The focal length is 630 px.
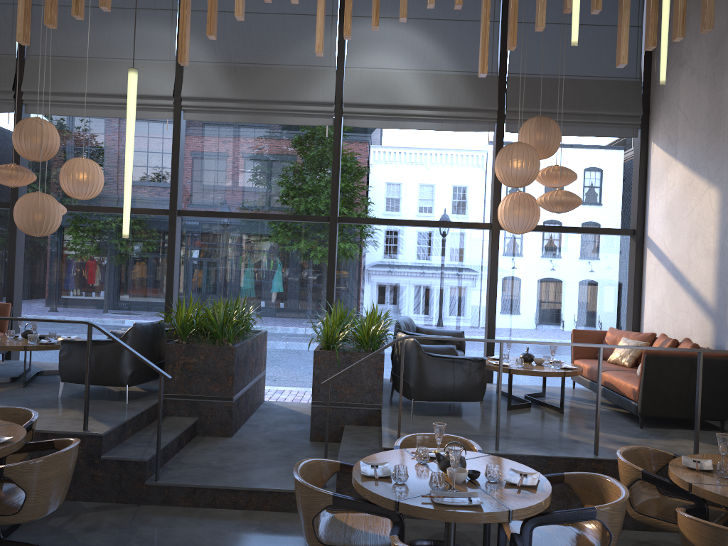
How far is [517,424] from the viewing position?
5.80 m

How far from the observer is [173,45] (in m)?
8.11

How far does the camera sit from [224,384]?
20.5 ft

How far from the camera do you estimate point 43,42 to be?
8.15 meters

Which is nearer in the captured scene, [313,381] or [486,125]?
[313,381]

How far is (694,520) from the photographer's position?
3.03 m

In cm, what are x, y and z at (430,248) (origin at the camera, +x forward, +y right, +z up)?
(2522, 266, 98)

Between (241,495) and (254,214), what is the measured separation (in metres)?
4.12

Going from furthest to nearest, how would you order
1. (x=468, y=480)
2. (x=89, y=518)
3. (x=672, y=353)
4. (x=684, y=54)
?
(x=684, y=54)
(x=672, y=353)
(x=89, y=518)
(x=468, y=480)

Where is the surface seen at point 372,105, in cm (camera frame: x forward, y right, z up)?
(801, 10, 213)

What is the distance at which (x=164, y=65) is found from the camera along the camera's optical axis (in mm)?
8103

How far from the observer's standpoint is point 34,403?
18.9 feet

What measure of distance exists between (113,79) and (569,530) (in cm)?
742

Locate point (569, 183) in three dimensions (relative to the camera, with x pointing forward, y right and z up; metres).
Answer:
(7.02, 2.28, 1.00)

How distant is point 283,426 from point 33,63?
224 inches

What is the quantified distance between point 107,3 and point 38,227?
2.55 meters

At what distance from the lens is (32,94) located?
26.7 ft

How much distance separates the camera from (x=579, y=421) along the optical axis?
6.03 m

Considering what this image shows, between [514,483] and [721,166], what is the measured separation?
4.49m

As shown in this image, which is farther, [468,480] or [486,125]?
[486,125]

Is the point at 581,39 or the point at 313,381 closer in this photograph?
the point at 313,381

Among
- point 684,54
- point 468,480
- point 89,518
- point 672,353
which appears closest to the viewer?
point 468,480

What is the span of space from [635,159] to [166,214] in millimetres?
6074
